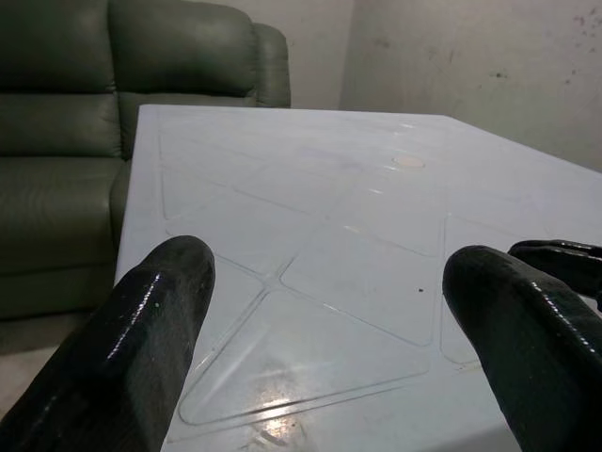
Please report the distance between the lens and the point at [439, 123]. Measure in m.
0.882

Has the point at [20, 250] got more than 0.47m of space between it and the camera? Answer yes or no.
yes

The point at [235, 112] or the point at [554, 213], which one's closer?
point at [554, 213]

